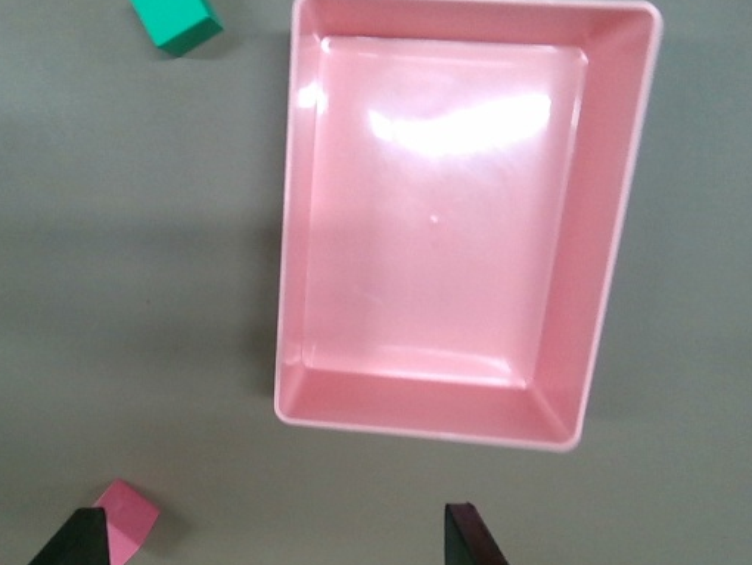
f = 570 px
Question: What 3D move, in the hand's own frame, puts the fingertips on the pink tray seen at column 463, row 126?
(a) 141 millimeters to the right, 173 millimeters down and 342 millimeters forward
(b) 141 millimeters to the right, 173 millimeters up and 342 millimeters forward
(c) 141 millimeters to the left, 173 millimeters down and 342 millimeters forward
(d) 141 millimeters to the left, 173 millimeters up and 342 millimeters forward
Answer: b

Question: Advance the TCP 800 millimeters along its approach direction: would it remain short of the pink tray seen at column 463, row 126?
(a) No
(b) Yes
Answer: a

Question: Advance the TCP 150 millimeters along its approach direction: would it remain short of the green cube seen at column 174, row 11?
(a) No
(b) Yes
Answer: b

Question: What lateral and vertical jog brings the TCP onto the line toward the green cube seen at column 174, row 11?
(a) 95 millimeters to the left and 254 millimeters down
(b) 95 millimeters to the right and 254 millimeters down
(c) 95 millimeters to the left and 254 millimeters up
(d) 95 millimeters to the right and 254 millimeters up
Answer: c

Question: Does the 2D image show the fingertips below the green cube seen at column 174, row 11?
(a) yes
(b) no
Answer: a

